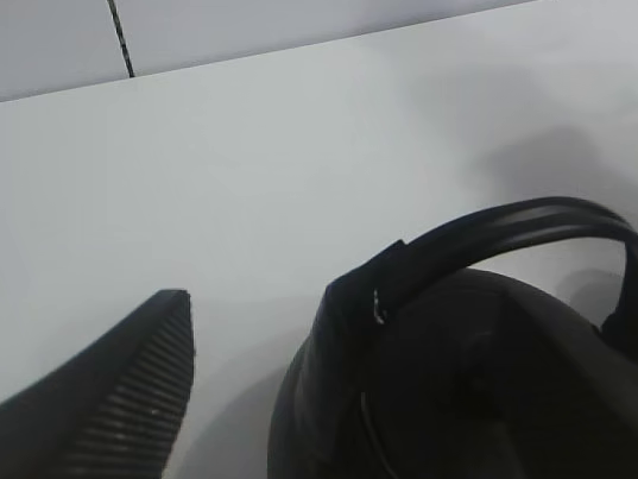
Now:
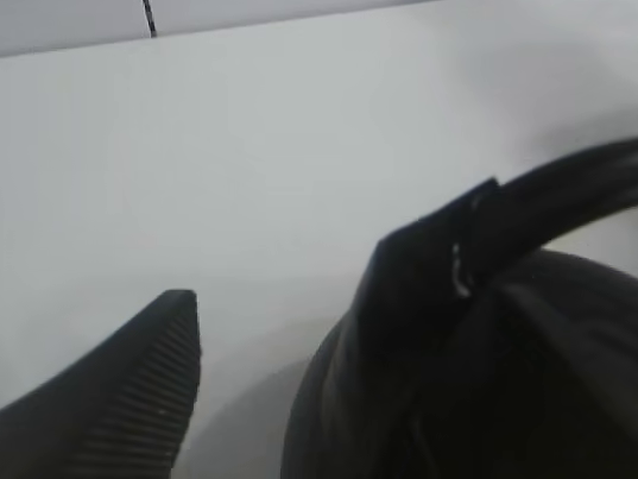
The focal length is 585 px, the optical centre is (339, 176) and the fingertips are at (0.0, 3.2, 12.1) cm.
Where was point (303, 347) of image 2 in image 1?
[282, 356]
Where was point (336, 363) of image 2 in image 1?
[303, 372]
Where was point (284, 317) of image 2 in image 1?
[265, 332]
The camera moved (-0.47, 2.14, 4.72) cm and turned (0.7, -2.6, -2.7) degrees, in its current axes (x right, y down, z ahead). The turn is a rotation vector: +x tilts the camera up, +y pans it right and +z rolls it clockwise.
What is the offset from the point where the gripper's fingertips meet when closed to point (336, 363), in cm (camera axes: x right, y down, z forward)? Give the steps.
In image 1: (303, 372)
Lens distortion: small
Corrected for the turn = (303, 372) rotated by (-0.7, 2.6, 2.7) degrees = (320, 378)
Shift in x = 320 - 336 = -16 px
Pixels from centre = 320 - 339 = -19 px
Depth = (focal length * move right - pixels from centre * move ahead) / shift = (585 * (-0.47) - (-19) * 4.72) / (-16) = (-274.95 - (-89.68)) / (-16) = -185.27 / (-16) = 11.6 cm
Right of the camera = (x - centre x) * depth / focal length = (336 - 339) * 11.6 / 585 = -0.1 cm
Down from the camera = (y - centre y) * depth / focal length = (363 - 176) * 11.6 / 585 = 3.7 cm
Offset = (right, down, depth) - fingertips = (-0.1, 3.7, 11.6) - (0.0, 3.2, 12.1) = (-0.1, 0.5, -0.5) cm
Is that point where the fingertips would close? yes
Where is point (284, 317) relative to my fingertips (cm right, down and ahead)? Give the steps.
In image 1: (265, 332)
Lens distortion: small
Corrected for the turn = (265, 332) rotated by (-0.7, 2.6, 2.7) degrees = (284, 336)
Shift in y = 336 - 317 = 19 px
Pixels from centre = 336 - 176 = 160 px
Depth = (focal length * move down - pixels from centre * move ahead) / shift = (585 * 2.14 - 160 * 4.72) / 19 = (1251.9 - 755.2) / 19 = 496.7 / 19 = 26.1 cm
Right of the camera = (x - centre x) * depth / focal length = (284 - 339) * 26.1 / 585 = -2.5 cm
Down from the camera = (y - centre y) * depth / focal length = (317 - 176) * 26.1 / 585 = 6.3 cm
Offset = (right, down, depth) - fingertips = (-2.5, 6.3, 26.1) - (0.0, 3.2, 12.1) = (-2.5, 3.1, 14.0) cm
Is that point where the fingertips would close? no
